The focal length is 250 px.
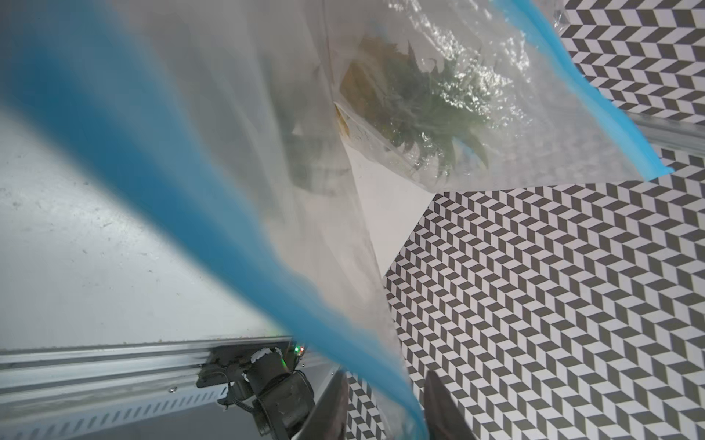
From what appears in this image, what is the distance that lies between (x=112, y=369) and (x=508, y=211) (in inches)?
29.60

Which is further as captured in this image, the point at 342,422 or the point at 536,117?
the point at 536,117

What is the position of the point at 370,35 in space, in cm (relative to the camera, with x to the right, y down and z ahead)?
(0.3, -10.9, 14.7)

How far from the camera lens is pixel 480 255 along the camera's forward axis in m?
0.611

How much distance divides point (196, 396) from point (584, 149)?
0.593m

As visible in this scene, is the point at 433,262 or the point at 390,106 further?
the point at 433,262

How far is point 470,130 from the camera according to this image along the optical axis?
0.567 feet

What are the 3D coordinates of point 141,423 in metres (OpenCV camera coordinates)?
(-0.332, 0.267, 0.362)

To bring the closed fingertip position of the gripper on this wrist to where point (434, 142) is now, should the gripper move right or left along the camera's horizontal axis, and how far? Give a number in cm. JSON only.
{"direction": "right", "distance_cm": 5.4}

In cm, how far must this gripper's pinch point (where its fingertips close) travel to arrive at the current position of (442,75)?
15.3

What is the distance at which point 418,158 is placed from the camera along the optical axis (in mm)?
214

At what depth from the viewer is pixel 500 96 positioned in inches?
5.67

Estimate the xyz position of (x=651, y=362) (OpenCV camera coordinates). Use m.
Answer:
(0.488, 0.210, 0.416)

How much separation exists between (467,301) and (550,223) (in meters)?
0.246

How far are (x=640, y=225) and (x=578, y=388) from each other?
0.312 meters

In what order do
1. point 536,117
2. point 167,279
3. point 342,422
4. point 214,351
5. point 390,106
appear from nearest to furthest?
point 342,422 < point 536,117 < point 390,106 < point 167,279 < point 214,351

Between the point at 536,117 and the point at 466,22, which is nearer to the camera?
the point at 466,22

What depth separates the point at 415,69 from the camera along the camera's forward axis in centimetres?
15.0

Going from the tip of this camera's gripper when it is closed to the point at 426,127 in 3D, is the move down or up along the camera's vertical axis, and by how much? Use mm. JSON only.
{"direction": "up", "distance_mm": 123}

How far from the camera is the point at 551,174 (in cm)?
18.8

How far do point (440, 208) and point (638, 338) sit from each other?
0.444m

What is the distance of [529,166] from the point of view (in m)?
0.186

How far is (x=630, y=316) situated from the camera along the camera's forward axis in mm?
442

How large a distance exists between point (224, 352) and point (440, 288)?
496 millimetres

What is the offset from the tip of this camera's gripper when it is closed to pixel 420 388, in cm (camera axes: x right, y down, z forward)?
(13.6, 32.0, 52.4)

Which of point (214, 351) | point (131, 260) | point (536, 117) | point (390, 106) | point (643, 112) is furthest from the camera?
point (643, 112)

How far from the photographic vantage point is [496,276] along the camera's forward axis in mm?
580
